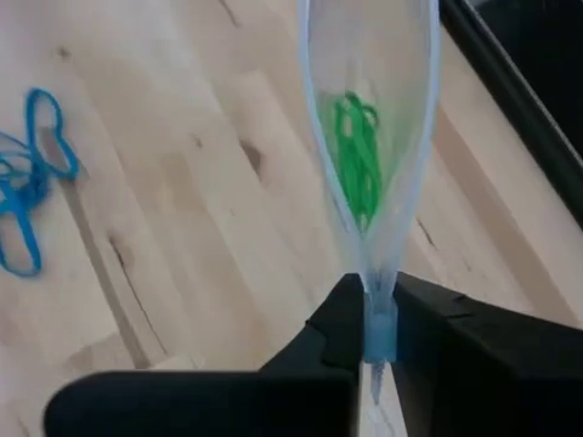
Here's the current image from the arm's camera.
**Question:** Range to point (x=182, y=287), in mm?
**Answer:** Approx. 284mm

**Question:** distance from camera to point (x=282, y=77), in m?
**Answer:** Approx. 0.34m

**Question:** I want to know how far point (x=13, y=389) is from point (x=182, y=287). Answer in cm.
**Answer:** Approx. 12cm

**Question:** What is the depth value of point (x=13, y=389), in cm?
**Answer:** Approx. 26cm

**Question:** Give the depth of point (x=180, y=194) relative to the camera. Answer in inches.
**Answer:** Approx. 12in

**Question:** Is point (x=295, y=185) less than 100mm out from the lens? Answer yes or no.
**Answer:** No

